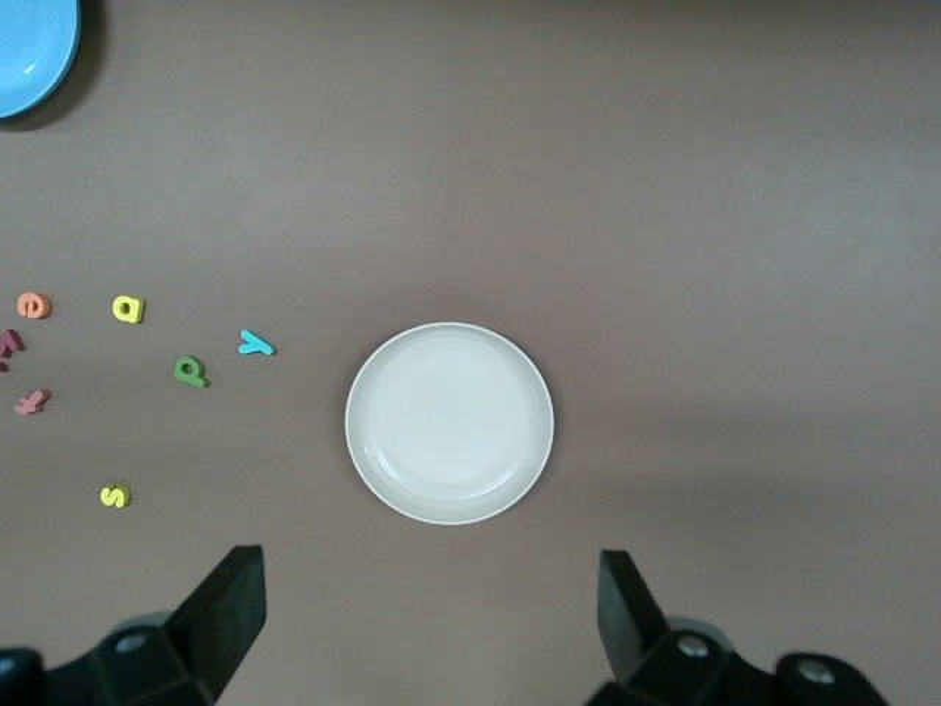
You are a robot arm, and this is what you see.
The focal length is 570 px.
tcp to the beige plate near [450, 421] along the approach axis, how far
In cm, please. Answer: 39.3 cm
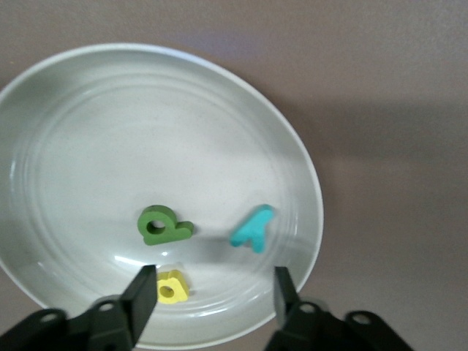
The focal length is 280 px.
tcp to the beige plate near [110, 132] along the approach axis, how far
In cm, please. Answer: 0.8 cm
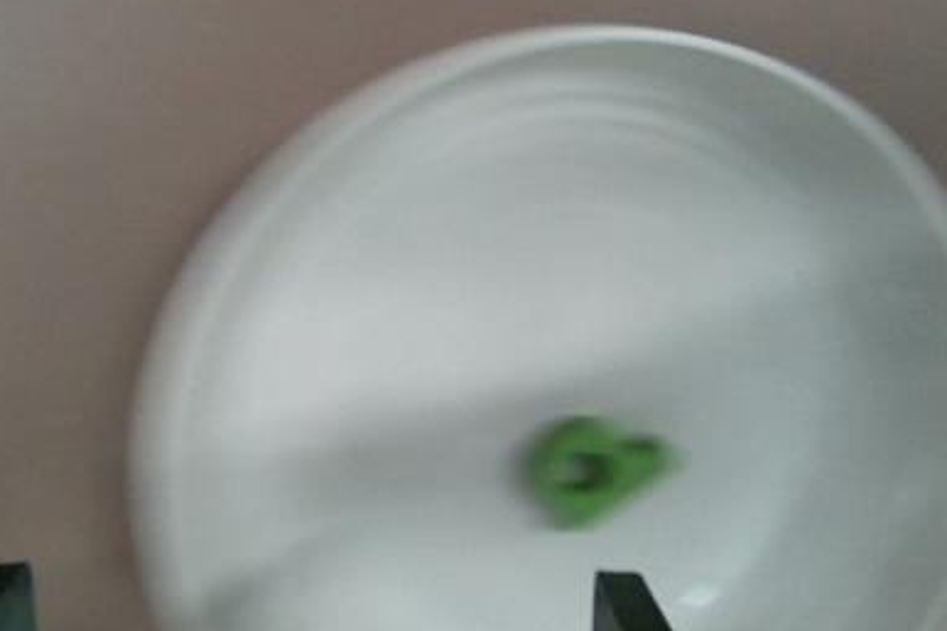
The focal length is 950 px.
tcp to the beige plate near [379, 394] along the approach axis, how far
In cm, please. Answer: 6.5 cm
